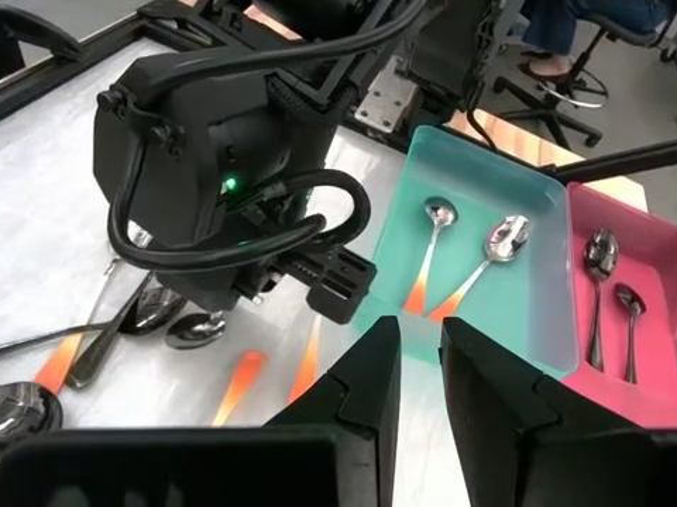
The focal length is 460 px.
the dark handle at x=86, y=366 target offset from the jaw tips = Left by 20.8 centimeters, then down by 11.8 centimeters, then forward by 16.5 centimeters.
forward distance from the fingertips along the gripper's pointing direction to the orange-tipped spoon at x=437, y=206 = 39.7 centimeters.
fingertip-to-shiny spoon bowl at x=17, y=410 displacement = Left by 23.3 centimeters, then down by 12.8 centimeters, then forward by 13.2 centimeters.
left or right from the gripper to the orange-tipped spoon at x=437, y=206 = Right.
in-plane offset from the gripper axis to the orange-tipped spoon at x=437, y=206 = Right by 5.4 centimeters, then down by 6.3 centimeters.
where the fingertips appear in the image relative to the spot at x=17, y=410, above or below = Above.
